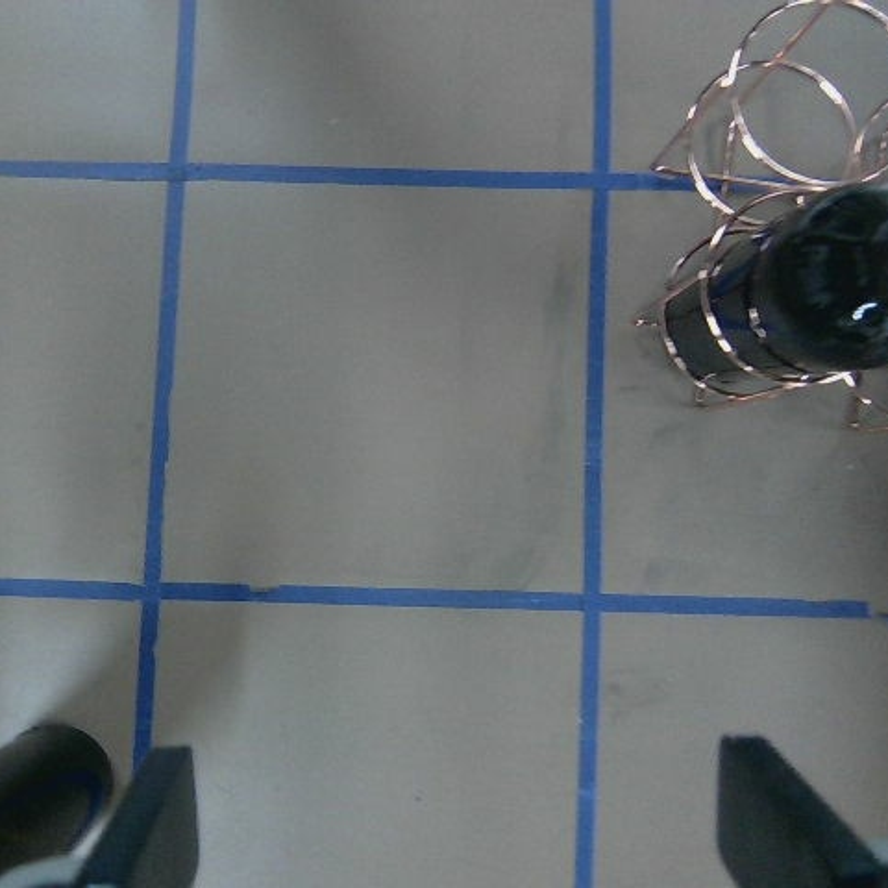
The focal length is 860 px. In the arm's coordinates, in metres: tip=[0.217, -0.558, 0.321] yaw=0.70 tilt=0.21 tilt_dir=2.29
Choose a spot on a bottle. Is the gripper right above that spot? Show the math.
Bottle: pixel (846, 285)
Going straight down, the gripper lands at: (415, 616)
Gap right in the picture ≈ 0.151 m
Gap up in the picture ≈ 0.128 m
Picture right, in the arm's axes = (cos(yaw), sin(yaw)) = (cos(0.70), sin(0.70)) = (0.765, 0.644)
Picture up, in the arm's axes = (-sin(yaw), cos(yaw)) = (-0.644, 0.765)
Move = gap right · picture right + gap up · picture up = 0.151 · (0.765, 0.644) + 0.128 · (-0.644, 0.765) = (0.033, 0.195) m
Goal = tip + move = (0.217, -0.558) + (0.033, 0.195) = (0.250, -0.363) m
Length of the move = √(0.033² + 0.195²) = 0.198 m
Lined up (within 0.02 m)? 0.198 ≥ 0.02, so no
